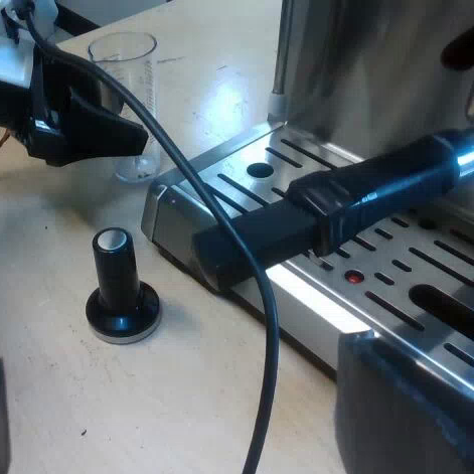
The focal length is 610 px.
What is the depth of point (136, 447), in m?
0.35
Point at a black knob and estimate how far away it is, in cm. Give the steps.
Position in the image: (122, 309)
Opposite edges: (122, 229), (122, 343)
Apparent span = 343 − 229 = 114 px
Physical span ≈ 7.6 cm
Depth = focal length × physical span ÷ apparent span = 610 × 7.6 ÷ 114 = 40.7 cm
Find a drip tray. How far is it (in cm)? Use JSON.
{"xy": [401, 281], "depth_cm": 34.9}
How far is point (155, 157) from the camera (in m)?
0.53
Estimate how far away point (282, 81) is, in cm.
43.3
